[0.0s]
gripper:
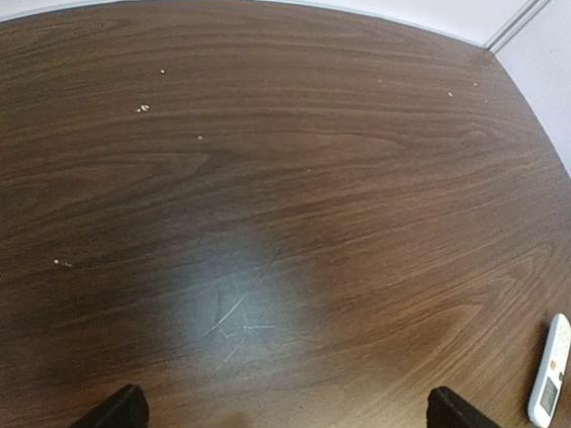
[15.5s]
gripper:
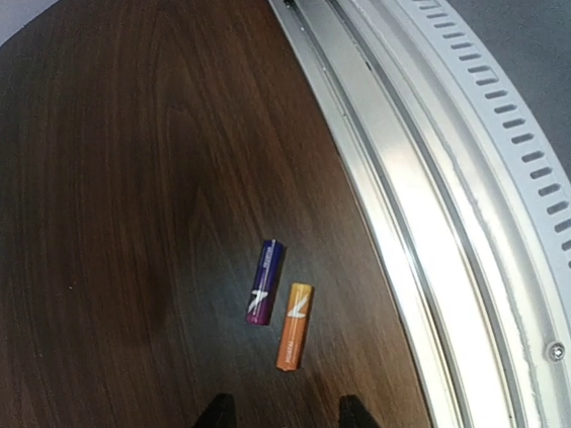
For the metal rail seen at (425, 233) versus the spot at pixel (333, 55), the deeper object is the spot at pixel (333, 55).
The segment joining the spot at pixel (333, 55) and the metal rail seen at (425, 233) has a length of 133 millimeters.
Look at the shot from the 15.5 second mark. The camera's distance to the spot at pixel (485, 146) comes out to 172 millimeters.
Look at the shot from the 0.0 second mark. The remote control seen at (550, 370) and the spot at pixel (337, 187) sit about 318 millimeters from each other.
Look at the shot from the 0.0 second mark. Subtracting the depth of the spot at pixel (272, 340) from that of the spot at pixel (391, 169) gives 107 millimeters.
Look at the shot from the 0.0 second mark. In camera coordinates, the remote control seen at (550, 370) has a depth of 273 millimeters.
